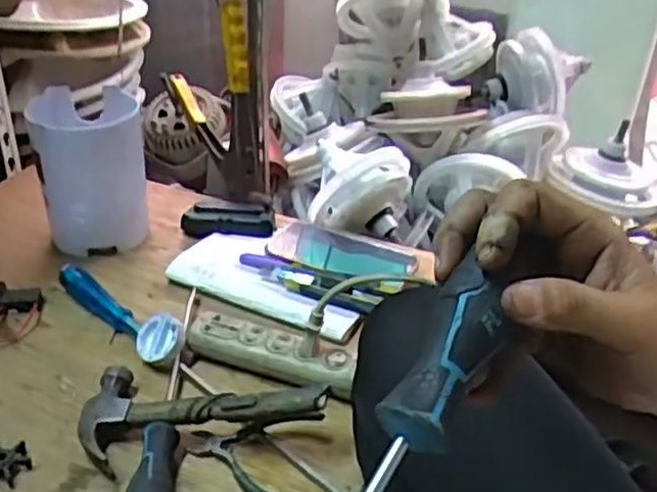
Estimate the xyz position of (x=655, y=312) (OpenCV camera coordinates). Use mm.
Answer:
(131, 27, 294)

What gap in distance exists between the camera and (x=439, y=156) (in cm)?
102.9

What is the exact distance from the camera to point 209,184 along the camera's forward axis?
1038 millimetres

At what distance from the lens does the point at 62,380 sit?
0.66 metres

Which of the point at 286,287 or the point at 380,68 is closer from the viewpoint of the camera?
the point at 286,287

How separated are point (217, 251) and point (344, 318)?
17.3cm

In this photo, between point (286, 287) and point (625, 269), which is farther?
point (286, 287)

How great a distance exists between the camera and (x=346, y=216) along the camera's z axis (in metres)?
0.93

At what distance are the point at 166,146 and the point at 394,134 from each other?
12.42 inches

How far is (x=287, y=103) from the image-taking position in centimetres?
112.9

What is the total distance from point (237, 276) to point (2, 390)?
25.4 cm

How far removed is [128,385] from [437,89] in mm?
603

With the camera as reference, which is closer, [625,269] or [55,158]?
[625,269]

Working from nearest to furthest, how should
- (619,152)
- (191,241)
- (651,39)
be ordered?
(191,241), (619,152), (651,39)

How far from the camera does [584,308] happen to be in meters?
0.29

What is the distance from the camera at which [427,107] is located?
3.361 ft

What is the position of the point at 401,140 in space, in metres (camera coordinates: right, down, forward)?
(0.100, -0.146, 1.011)

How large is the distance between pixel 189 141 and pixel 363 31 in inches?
12.37

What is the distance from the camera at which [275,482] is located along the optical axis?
57.0 cm

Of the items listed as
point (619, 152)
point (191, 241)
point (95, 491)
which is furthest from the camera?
point (619, 152)

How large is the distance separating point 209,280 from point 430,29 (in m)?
0.51

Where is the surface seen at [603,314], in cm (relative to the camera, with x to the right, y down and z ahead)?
(10.8, 2.7, 28.9)

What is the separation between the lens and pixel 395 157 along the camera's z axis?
925 millimetres
